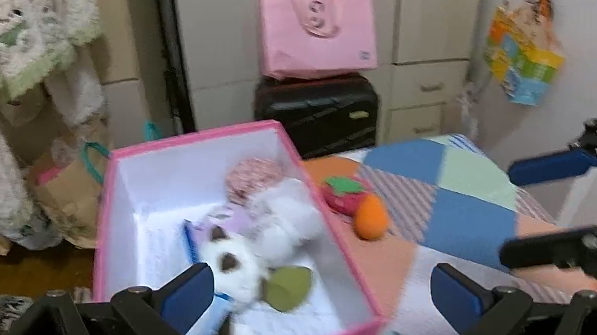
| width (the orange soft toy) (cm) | 4.1 |
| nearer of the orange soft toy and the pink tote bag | orange soft toy |
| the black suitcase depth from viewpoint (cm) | 104.9 |
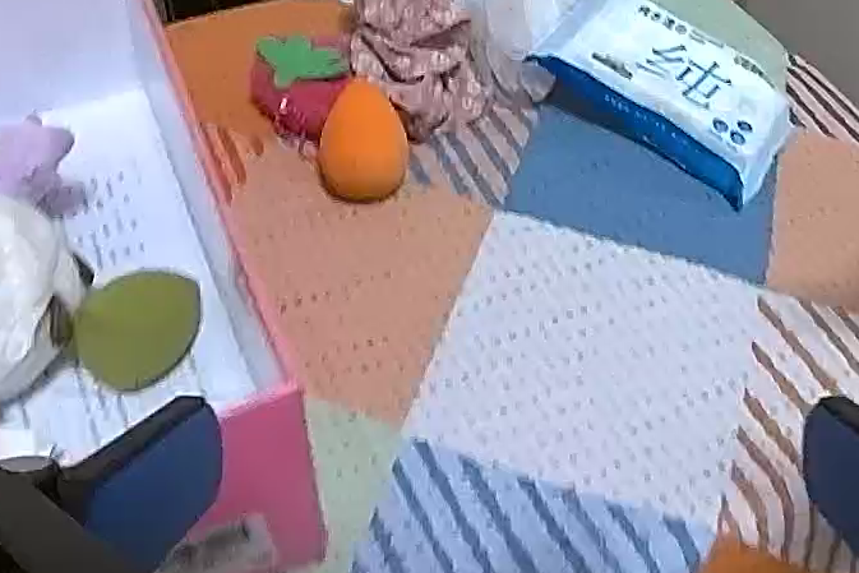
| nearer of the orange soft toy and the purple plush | purple plush |
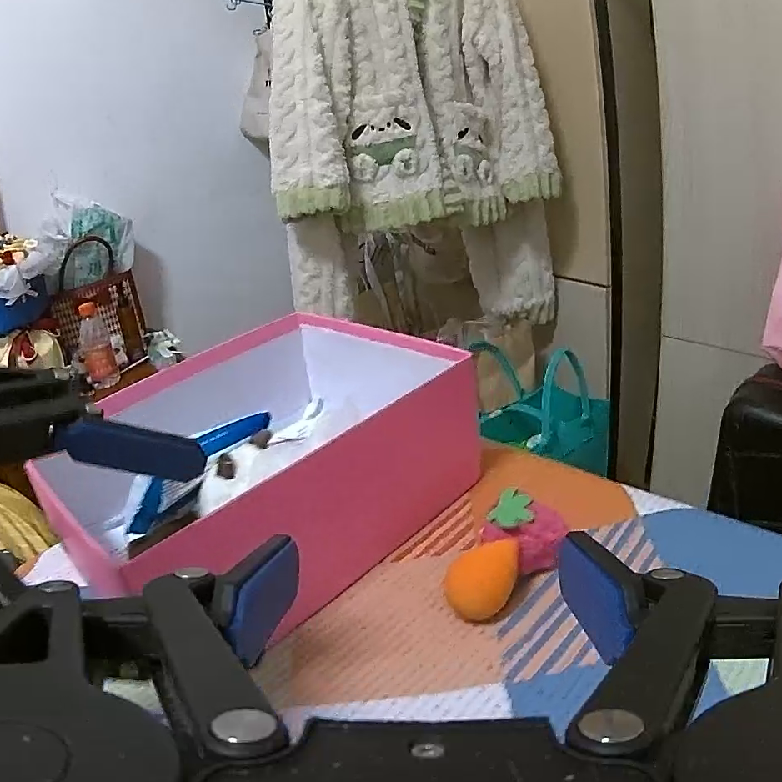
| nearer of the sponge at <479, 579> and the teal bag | sponge |
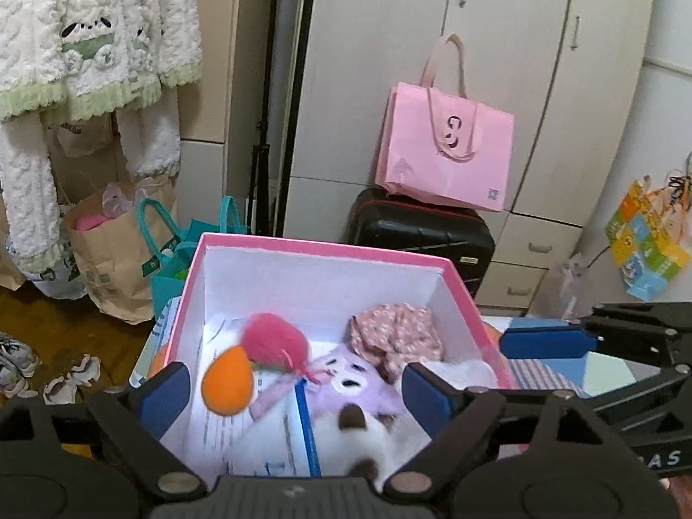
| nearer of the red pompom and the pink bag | red pompom |
